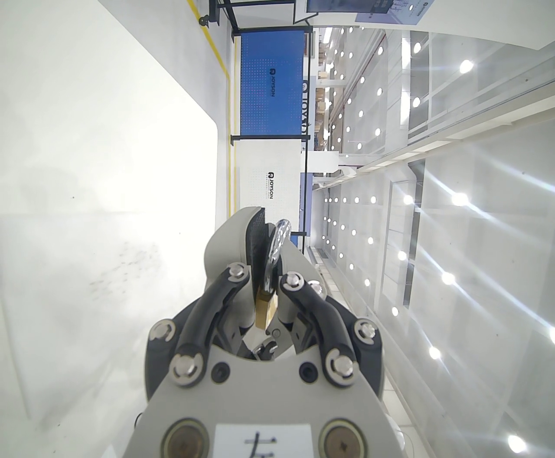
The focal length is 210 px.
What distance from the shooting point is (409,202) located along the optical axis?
23.331ft

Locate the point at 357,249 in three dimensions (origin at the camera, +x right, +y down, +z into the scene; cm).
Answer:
(396.5, 90.9, 945.3)

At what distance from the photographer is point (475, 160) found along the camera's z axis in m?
5.300

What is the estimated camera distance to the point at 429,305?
6013 mm

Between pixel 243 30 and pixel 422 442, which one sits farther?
pixel 422 442

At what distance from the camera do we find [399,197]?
758.0 centimetres

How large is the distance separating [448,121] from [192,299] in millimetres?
8100

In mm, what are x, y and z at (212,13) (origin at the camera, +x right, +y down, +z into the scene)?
(-565, -2091, 1867)

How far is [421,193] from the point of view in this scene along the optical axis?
677.2cm

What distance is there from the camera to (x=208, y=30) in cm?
202.3

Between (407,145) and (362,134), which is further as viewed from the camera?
(362,134)

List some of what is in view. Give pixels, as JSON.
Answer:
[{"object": "silver shackle", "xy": [278, 243]}]

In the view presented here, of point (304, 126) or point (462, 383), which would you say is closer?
point (304, 126)

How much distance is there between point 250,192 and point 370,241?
708.4cm

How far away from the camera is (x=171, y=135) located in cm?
40.0

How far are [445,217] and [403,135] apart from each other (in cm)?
318.0

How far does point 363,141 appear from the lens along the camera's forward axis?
9042 millimetres

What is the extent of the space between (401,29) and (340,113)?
27.940 ft
